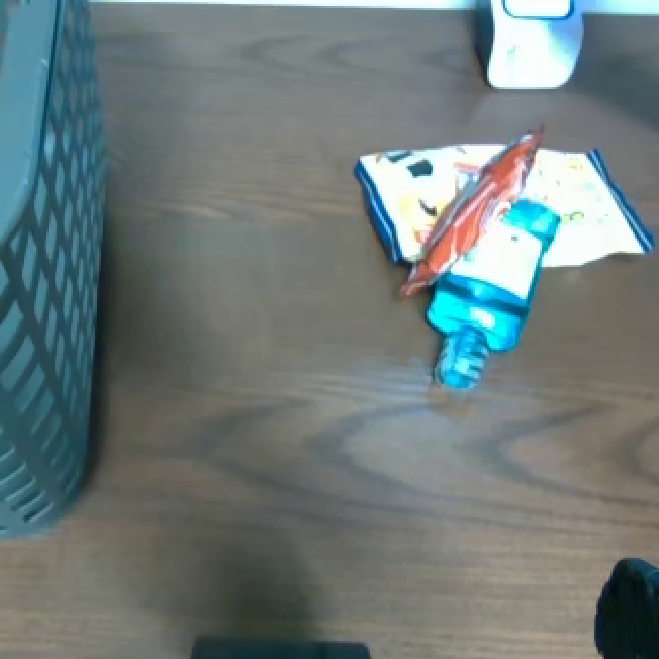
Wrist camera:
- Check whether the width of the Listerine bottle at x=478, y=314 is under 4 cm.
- No.
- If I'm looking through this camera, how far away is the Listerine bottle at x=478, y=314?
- 47.3 cm.
